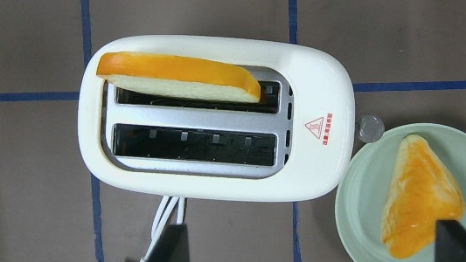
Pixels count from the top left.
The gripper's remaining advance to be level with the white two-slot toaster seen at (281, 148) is 16.4 cm.
